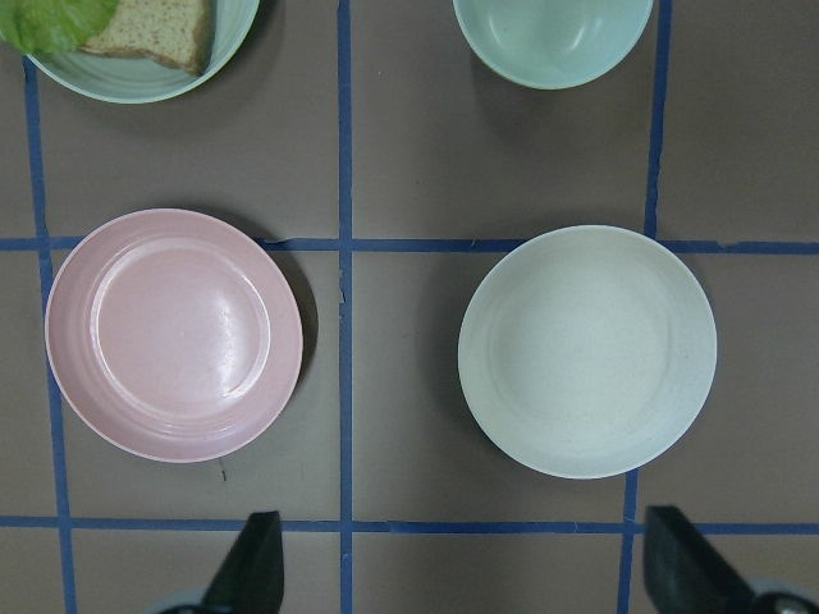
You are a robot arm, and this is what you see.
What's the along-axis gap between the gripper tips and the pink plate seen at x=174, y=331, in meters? 0.331
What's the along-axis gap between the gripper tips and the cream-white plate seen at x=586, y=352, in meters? 0.324
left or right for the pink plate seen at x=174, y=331 left
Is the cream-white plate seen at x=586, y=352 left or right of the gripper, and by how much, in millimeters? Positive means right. +129
